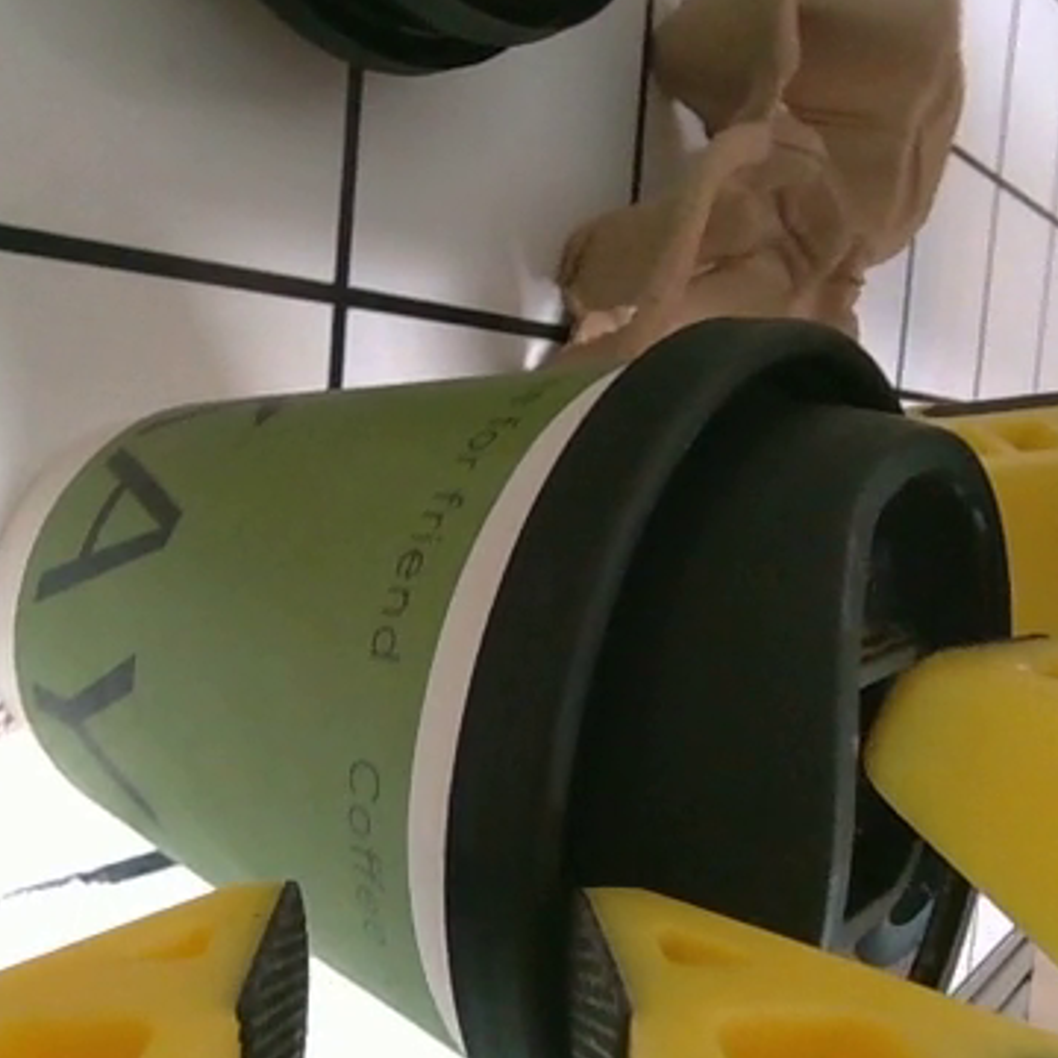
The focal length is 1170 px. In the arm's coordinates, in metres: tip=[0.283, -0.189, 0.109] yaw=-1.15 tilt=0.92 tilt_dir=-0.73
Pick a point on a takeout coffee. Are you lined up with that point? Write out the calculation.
Takeout coffee: at (280, 659)
Spot straight below the gripper: (438, 941)
Error right in the picture ≈ 0.010 m (measured parallel to the ground, though from here the point appears left of the landing spot)
Error up in the picture ≈ 0.017 m
Picture right, in the arm's axes = (cos(yaw), sin(yaw)) = (cos(-1.15), sin(-1.15)) = (0.408, -0.913)
Picture up, in the arm's axes = (-sin(yaw), cos(yaw)) = (0.913, 0.408)
Move = error right × picture right + error up × picture up = 0.010 × (0.408, -0.913) + 0.017 × (0.913, 0.408) = (0.020, -0.002) m
Target = tip + move = (0.283, -0.189) + (0.020, -0.002) = (0.303, -0.191) m
Distance to move = √(0.020² + (-0.002)²) = 0.02010 m
Lined up (within 0.02 m)? 0.02010 ≥ 0.02, so no
